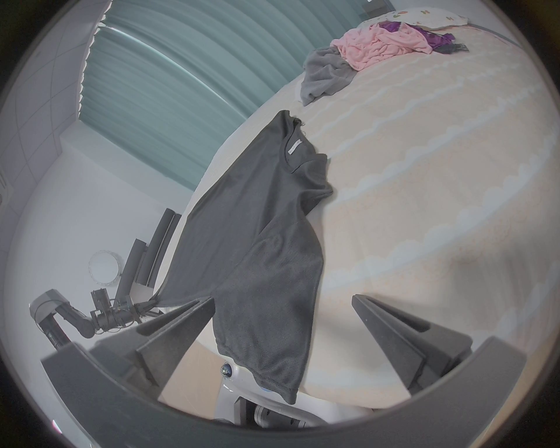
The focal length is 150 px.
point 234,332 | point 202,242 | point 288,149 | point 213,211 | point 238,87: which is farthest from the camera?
point 238,87

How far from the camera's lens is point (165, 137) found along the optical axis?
1578 millimetres

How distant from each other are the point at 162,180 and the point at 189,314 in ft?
9.316

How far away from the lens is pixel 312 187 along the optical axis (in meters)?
0.175

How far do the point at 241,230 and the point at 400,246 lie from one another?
21.4 cm

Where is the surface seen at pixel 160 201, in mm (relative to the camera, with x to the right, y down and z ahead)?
(-1870, -350, 1976)

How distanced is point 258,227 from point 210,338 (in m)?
0.189

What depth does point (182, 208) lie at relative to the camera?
221.0 cm

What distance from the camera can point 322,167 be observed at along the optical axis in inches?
7.16

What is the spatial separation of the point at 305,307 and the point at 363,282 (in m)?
0.051

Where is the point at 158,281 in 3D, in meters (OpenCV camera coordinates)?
(-0.654, 0.304, 0.647)

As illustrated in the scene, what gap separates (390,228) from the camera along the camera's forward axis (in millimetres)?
103

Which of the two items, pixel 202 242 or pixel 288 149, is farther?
pixel 202 242

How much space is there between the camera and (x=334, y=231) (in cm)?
13.7

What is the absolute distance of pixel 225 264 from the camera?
0.227 meters

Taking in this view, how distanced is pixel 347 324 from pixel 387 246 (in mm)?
65

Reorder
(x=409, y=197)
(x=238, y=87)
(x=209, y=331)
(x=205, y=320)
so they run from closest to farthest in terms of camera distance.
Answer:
(x=205, y=320) < (x=409, y=197) < (x=209, y=331) < (x=238, y=87)

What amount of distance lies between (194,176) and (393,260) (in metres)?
2.723

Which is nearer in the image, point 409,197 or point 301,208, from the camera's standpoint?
point 409,197

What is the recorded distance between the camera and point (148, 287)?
1658 mm

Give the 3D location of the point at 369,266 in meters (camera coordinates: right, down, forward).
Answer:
(0.068, 0.032, 0.103)

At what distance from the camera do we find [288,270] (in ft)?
0.468

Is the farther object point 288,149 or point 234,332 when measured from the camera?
point 288,149
